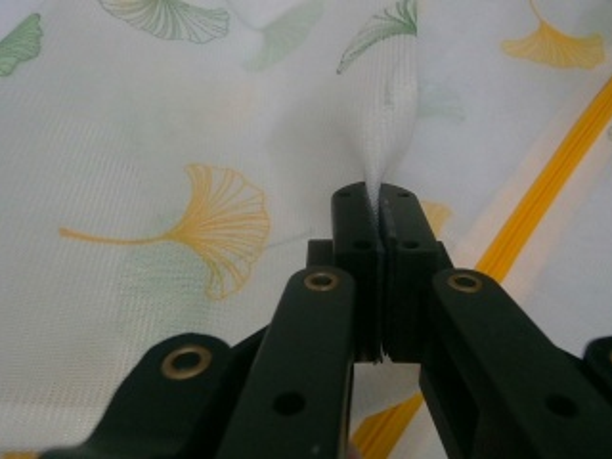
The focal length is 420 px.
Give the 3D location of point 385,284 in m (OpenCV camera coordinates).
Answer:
(0.017, 0.012, 0.087)

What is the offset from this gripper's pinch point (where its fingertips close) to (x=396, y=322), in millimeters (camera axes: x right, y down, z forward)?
(4, 24, -23)

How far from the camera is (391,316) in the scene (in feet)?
0.278

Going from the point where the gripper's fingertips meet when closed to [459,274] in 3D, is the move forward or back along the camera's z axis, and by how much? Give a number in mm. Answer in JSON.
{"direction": "back", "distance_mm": 29}

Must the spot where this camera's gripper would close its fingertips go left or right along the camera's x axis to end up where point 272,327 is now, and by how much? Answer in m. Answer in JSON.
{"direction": "left", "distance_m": 0.020}

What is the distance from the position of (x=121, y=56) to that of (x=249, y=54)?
0.060 meters

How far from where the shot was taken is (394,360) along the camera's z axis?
0.279 ft

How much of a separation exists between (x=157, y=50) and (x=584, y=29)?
215mm

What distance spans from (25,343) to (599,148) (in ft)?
0.753

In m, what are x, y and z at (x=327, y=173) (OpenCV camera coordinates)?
(0.009, -0.022, 0.165)

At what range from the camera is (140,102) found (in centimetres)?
18.9

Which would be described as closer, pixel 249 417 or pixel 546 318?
pixel 249 417

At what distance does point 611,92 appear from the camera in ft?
0.597

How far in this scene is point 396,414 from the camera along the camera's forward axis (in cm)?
12.4

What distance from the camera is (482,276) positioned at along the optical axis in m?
0.077

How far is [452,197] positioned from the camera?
15.9 cm

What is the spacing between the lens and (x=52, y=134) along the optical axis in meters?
0.182

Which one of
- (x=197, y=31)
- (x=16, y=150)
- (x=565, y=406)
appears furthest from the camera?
(x=197, y=31)

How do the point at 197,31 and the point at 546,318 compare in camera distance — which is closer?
the point at 546,318

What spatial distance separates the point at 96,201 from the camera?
0.539 feet

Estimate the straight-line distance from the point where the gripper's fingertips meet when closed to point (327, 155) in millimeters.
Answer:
66

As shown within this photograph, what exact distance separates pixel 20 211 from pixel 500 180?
186mm

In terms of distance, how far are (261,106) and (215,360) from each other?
0.475 ft

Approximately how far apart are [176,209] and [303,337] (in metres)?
0.110

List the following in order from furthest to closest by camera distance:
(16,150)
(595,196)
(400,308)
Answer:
(16,150) → (595,196) → (400,308)

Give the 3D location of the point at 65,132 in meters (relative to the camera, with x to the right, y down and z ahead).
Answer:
(-0.100, -0.040, 0.182)

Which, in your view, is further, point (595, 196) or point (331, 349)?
point (595, 196)
